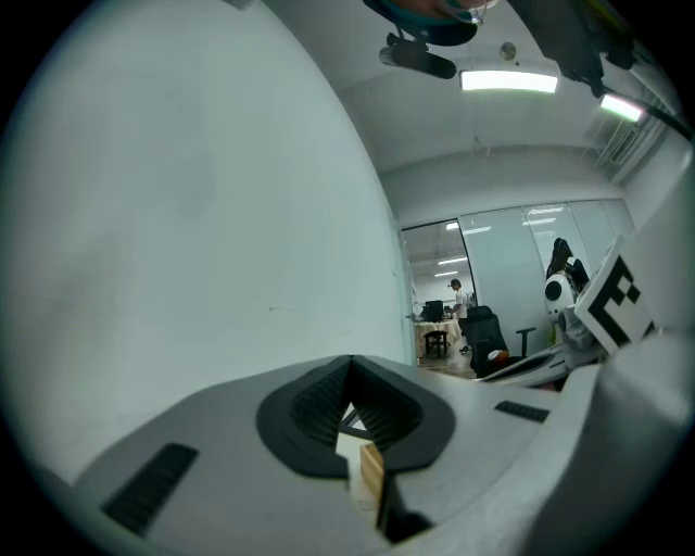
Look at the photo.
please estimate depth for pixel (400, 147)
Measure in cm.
201 cm
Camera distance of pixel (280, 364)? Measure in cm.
25 cm
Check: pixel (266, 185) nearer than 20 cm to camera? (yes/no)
no
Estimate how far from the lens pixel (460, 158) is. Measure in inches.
73 in
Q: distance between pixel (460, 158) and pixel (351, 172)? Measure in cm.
243 cm
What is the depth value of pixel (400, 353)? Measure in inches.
46 in
